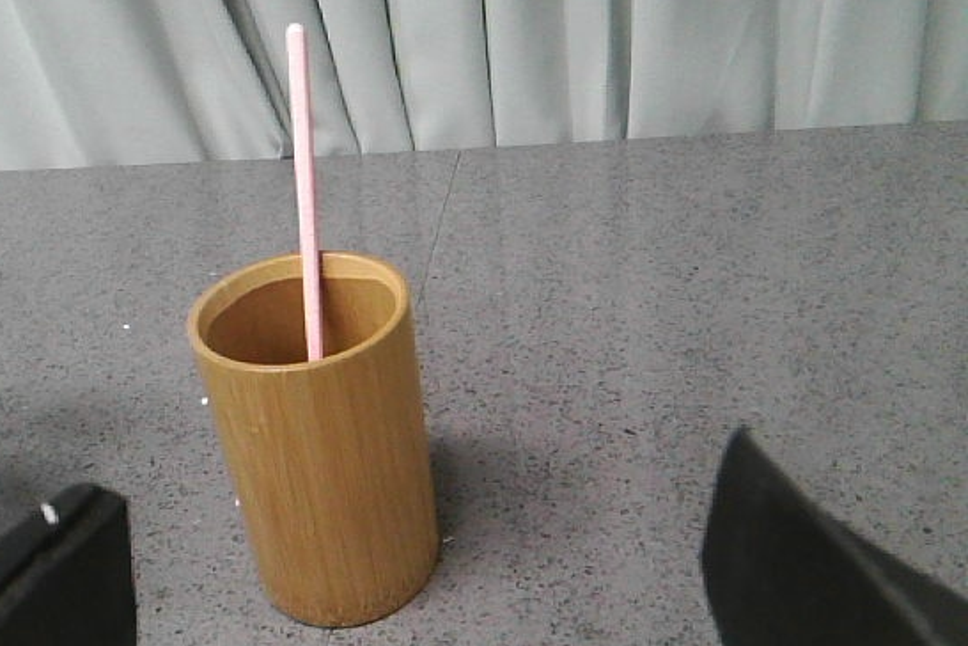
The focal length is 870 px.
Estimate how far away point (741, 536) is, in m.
0.104
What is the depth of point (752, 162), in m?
0.659
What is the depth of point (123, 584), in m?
0.114
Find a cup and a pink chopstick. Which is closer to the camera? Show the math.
Cup: at (323, 441), depth ~ 30.3 cm
Pink chopstick: at (296, 36), depth ~ 33.6 cm
Compare the depths: 30.3 < 33.6
Closer: cup
